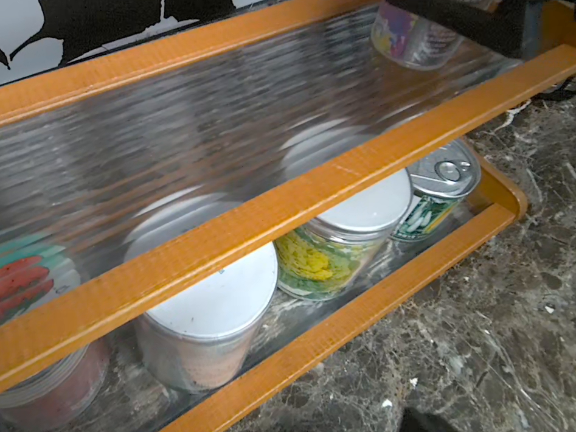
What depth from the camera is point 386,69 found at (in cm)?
28.4

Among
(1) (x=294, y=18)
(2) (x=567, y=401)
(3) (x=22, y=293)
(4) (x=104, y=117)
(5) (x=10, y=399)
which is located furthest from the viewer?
(2) (x=567, y=401)

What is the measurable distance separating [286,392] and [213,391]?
5.7 cm

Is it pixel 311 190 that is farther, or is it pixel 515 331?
pixel 515 331

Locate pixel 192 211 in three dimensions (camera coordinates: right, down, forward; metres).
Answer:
(-0.047, -0.002, 0.192)

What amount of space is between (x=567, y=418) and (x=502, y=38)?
279 mm

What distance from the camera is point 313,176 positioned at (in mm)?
211

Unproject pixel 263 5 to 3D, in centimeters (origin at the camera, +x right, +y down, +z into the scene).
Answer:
(-4.1, -29.8, 61.1)

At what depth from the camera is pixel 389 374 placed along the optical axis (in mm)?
335

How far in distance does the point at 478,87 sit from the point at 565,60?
7.6 centimetres

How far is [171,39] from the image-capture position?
0.803 ft

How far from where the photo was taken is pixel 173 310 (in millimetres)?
199

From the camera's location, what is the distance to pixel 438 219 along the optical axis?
36.1 cm

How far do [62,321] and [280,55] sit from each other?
0.203 meters

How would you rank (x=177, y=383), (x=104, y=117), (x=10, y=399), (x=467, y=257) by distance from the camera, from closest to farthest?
(x=10, y=399) < (x=104, y=117) < (x=177, y=383) < (x=467, y=257)

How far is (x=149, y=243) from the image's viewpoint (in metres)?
0.175

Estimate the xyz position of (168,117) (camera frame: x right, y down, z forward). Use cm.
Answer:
(-6.8, -5.3, 22.1)

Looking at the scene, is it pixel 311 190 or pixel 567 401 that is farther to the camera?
pixel 567 401

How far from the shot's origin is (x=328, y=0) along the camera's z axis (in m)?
0.308

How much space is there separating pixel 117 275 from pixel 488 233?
341mm

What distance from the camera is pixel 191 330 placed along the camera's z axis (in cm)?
19.7

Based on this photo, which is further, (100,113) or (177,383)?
(177,383)

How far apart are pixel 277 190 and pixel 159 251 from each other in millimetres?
64
